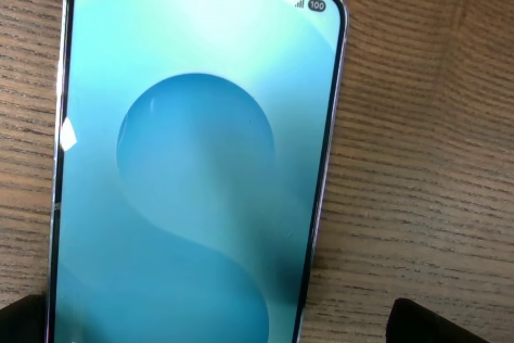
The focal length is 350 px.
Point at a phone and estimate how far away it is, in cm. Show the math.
Location: (197, 75)
Edge pixels: (53, 183), (322, 196)
Apparent size = √((322 - 53)² + (196 - 183)²) = 269 px
Real size ≈ 7.4 cm
Depth = focal length · real size / apparent size = 350 · 7.4 / 269 = 9.6 cm
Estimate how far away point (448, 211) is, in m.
0.114
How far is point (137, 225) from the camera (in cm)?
9.5
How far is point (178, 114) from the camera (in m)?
0.090
